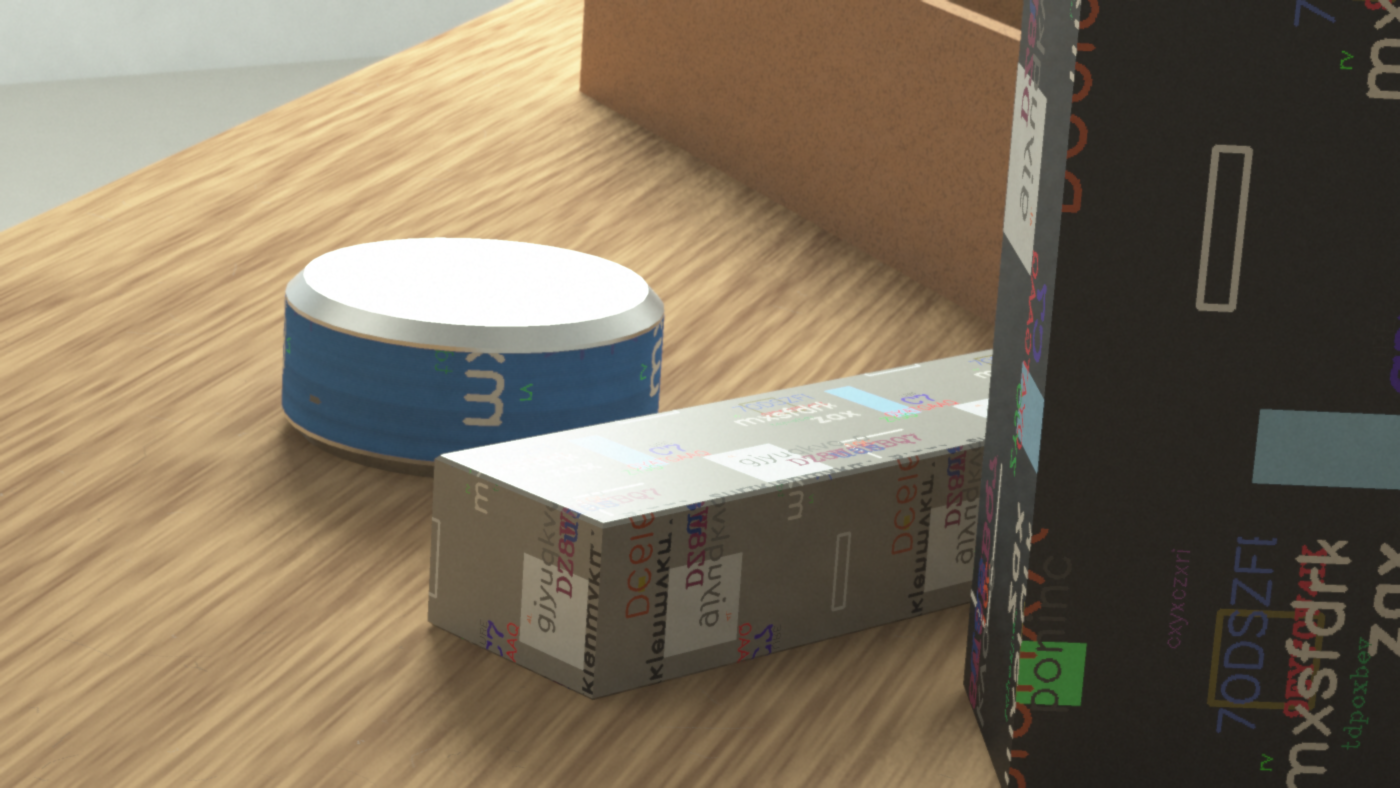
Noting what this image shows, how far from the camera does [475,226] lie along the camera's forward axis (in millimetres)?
1014

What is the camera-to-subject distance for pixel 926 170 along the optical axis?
97.7cm

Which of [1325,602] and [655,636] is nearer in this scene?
[1325,602]

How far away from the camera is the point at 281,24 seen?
472.8cm

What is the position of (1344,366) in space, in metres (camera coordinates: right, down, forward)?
(0.108, -0.005, 0.611)

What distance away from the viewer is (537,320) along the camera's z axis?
78.6 centimetres

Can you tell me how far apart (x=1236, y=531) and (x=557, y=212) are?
1.462 ft

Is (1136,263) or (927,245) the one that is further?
(927,245)

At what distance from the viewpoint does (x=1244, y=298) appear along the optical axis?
1.989 ft

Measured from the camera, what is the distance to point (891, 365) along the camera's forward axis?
901mm

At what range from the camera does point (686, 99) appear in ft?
3.689

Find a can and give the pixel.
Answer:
(463, 348)

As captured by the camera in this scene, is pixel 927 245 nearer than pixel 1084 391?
No

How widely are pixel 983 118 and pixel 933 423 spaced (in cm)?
22.9

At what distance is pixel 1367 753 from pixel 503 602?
16.2cm

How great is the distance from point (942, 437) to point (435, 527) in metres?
0.104

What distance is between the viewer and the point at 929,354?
2.997 feet

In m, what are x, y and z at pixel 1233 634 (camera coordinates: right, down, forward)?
(0.091, 0.041, 0.623)
